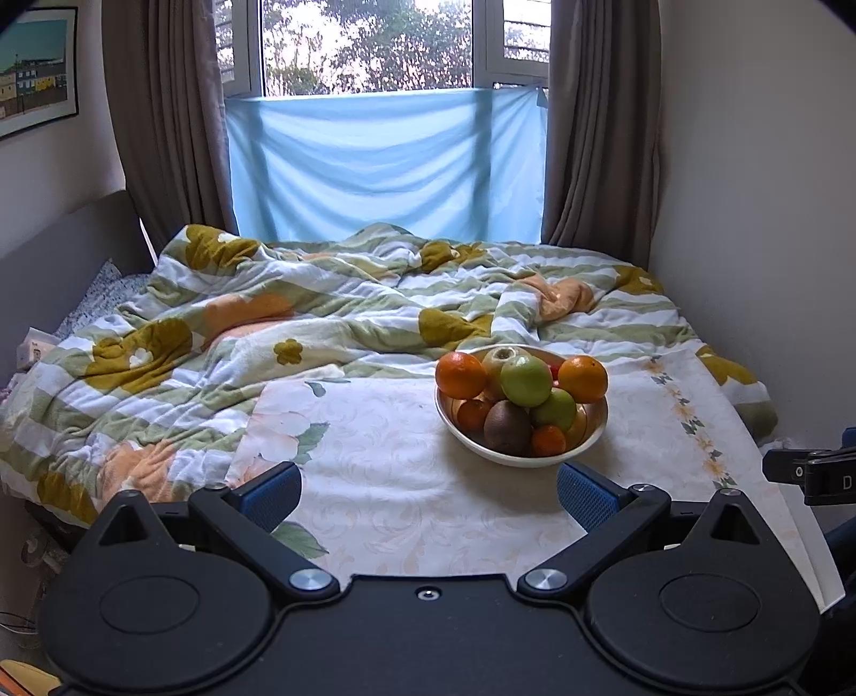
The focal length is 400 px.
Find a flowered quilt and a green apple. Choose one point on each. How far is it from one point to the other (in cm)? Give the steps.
Flowered quilt: at (147, 402), depth: about 73.8 cm
Green apple: at (524, 378), depth: about 39.0 cm
Offset across the image: about 73.3 cm
Depth offset = 73.8 - 39.0 = 34.8 cm
Total distance = sqrt(offset across the image^2 + depth offset^2) = sqrt(73.3^2 + 34.8^2) = 81.1 cm
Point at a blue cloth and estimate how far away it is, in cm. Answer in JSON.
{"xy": [438, 163], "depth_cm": 143.1}
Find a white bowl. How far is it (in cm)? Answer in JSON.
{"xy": [447, 407], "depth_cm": 43.8}
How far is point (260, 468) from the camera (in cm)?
40.0
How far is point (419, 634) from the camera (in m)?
0.05
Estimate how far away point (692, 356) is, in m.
0.53
